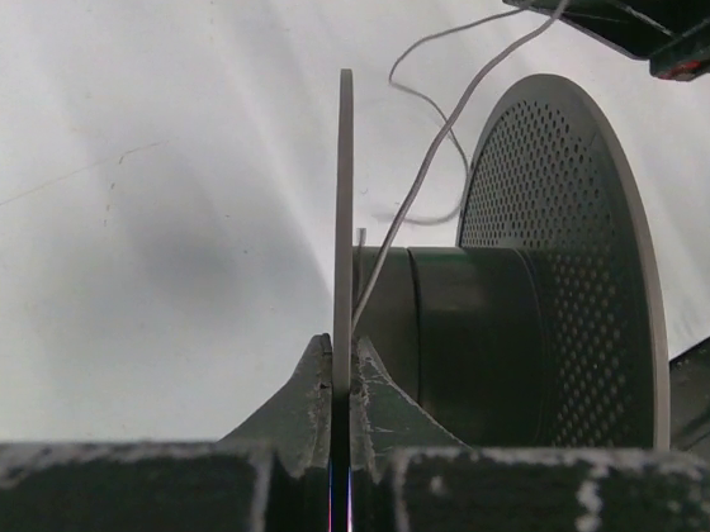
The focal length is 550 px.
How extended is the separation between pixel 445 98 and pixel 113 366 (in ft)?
1.068

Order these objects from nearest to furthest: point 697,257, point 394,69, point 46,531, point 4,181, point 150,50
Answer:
point 46,531, point 4,181, point 150,50, point 394,69, point 697,257

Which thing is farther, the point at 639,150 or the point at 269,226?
the point at 639,150

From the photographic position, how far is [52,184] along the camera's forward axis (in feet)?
1.184

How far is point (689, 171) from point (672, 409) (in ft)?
0.715

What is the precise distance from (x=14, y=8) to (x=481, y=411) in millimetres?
416

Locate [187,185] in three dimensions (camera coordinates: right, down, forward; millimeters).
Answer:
(-118, -56, 384)

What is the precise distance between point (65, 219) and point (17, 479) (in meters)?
0.371

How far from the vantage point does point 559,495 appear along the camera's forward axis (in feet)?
0.105

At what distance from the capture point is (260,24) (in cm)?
42.5

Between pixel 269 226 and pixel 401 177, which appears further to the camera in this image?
pixel 401 177

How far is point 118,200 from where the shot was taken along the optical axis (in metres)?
0.369

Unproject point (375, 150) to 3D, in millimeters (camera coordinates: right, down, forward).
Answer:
(16, -90, 427)

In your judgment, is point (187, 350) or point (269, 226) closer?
point (187, 350)

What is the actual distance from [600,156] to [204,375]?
0.292 meters

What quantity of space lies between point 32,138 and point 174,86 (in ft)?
0.335

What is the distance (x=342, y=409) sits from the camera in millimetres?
95

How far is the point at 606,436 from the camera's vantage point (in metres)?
0.131

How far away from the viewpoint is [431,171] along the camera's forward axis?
0.436m

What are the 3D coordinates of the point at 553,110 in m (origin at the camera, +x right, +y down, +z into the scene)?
(0.059, -0.046, 0.164)

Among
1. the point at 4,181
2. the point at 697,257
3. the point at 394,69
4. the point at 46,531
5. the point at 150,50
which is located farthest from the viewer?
the point at 697,257

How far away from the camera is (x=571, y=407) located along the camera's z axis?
147mm

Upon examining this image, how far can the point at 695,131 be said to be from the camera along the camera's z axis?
20.35 inches
